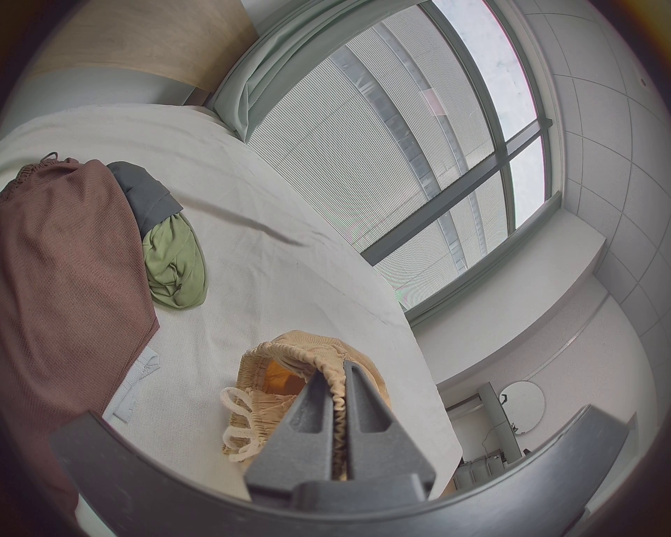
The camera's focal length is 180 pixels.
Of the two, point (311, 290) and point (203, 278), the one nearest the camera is point (203, 278).
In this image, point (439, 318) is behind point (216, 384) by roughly 67.1 inches.
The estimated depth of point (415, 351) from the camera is 39.5 inches.
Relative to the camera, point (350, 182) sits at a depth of 46.2 inches.
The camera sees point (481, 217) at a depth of 57.2 inches.
